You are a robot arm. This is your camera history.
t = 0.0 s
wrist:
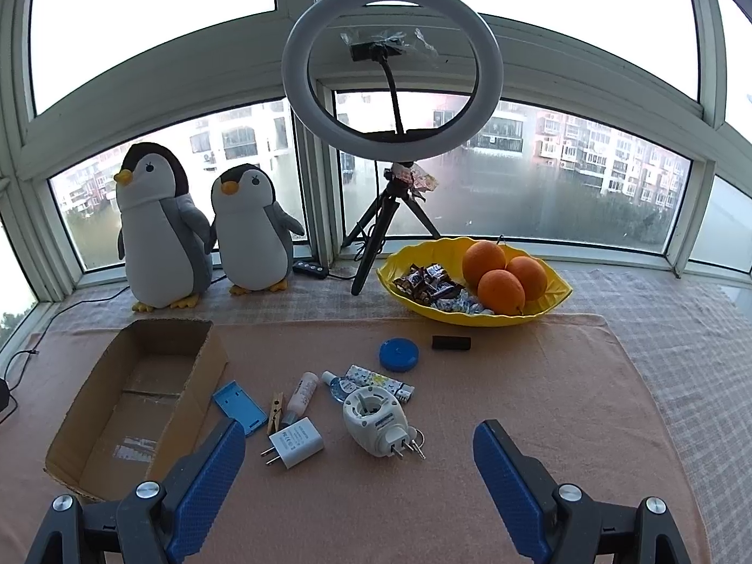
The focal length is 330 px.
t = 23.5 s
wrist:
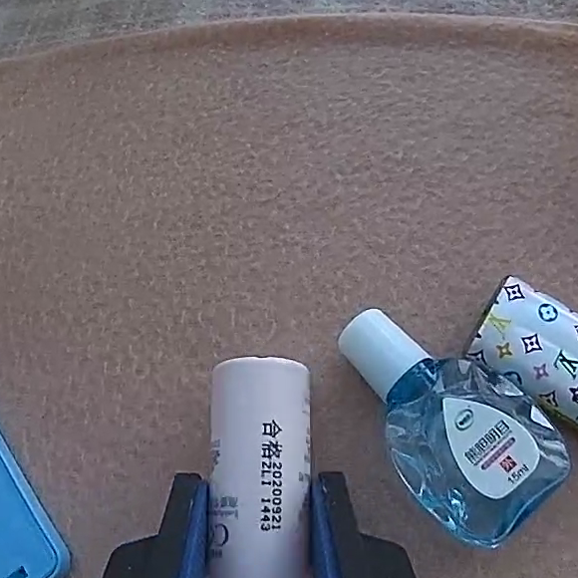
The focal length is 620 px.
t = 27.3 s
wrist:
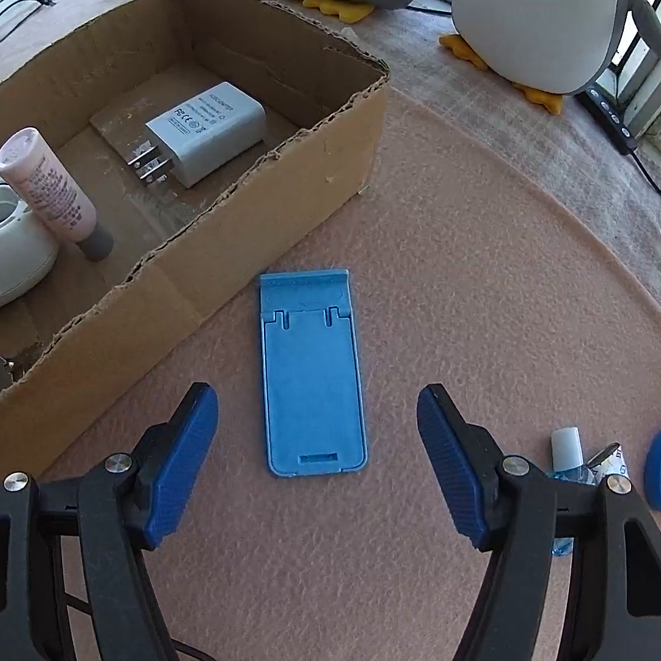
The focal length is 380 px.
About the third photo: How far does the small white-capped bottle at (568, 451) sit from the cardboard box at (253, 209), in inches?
Roughly 6 inches
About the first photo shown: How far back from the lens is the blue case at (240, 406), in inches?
Roughly 15 inches
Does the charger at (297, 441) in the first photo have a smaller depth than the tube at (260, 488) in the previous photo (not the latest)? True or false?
False
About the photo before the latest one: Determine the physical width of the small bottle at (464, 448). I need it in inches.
Roughly 1 inch
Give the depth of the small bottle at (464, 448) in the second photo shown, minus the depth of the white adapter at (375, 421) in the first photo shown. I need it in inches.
-7 inches
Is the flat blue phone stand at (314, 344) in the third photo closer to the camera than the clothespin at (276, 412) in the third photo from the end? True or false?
True
